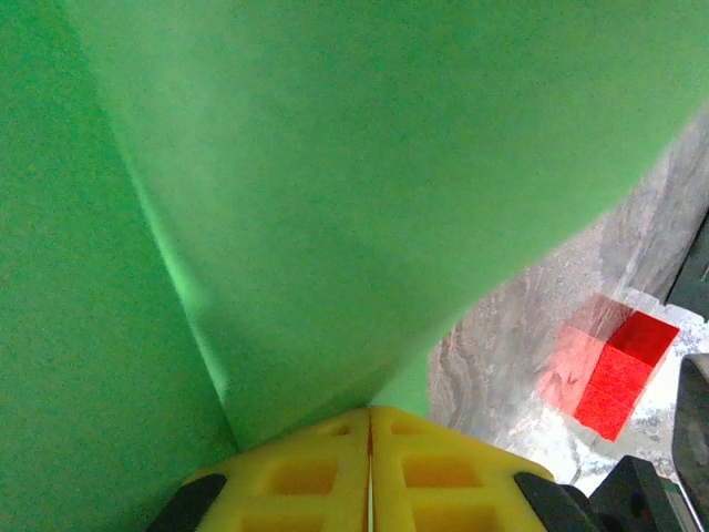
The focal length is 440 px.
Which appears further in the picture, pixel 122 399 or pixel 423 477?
pixel 423 477

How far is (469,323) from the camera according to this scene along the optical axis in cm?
11.5

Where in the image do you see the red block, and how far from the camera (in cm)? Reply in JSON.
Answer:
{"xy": [620, 371], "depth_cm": 30.2}

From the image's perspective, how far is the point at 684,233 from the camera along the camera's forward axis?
0.366 meters

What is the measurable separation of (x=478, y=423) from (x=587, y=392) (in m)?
0.211

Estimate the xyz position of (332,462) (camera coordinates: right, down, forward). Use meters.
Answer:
(-0.004, 0.031, 0.068)

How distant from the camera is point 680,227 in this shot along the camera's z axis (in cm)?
33.3

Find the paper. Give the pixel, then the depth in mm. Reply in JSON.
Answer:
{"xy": [332, 177], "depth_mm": 59}

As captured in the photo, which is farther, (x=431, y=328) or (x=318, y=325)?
(x=431, y=328)

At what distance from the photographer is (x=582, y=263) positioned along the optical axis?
0.565ft

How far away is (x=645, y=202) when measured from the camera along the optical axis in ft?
0.680

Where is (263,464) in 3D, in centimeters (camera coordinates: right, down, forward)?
(-1.5, 3.0, 6.7)

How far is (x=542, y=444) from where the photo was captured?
290 mm

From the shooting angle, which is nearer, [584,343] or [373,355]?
[373,355]

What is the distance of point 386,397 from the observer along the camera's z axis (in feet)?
0.322

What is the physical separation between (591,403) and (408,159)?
331 millimetres

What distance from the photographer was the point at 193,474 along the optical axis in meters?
0.064

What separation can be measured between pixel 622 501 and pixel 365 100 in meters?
0.153

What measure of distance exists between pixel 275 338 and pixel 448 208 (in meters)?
0.038
